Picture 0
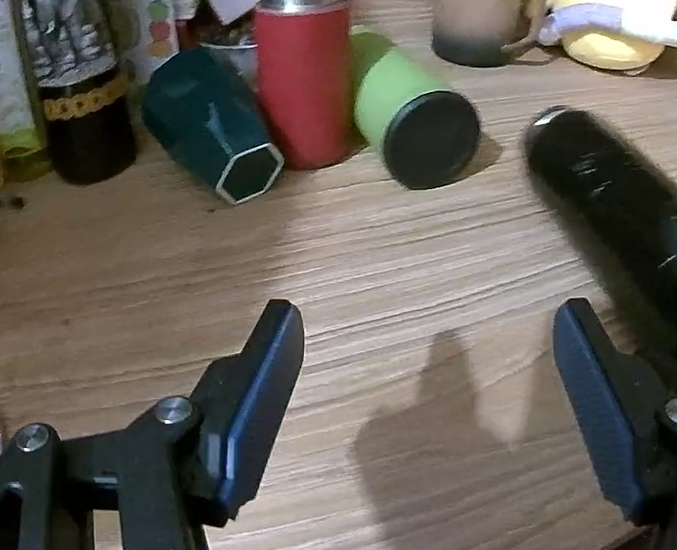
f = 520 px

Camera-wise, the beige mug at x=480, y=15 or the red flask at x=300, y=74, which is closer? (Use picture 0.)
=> The red flask.
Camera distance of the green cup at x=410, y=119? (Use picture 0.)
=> About 0.28 m.
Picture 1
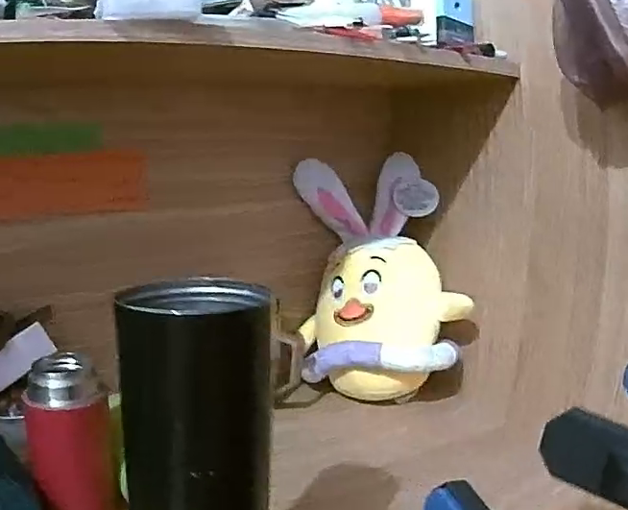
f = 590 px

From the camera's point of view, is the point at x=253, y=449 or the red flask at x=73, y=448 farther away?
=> The red flask at x=73, y=448.
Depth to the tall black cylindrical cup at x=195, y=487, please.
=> About 0.21 m.
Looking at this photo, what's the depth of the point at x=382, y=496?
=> About 0.45 m.
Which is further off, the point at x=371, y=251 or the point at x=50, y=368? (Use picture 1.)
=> The point at x=371, y=251.
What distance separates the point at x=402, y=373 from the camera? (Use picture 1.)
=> About 0.59 m.
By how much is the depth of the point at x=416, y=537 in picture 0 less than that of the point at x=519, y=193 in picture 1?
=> 0.41 m.
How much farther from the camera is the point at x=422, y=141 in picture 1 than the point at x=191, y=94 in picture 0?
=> 0.40 m.
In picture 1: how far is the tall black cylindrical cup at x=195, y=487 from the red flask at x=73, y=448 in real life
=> About 0.18 m.
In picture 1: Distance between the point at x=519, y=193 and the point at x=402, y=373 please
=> About 0.22 m.
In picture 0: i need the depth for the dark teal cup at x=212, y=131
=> About 0.28 m.
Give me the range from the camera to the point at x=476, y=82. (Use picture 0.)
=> About 0.44 m.
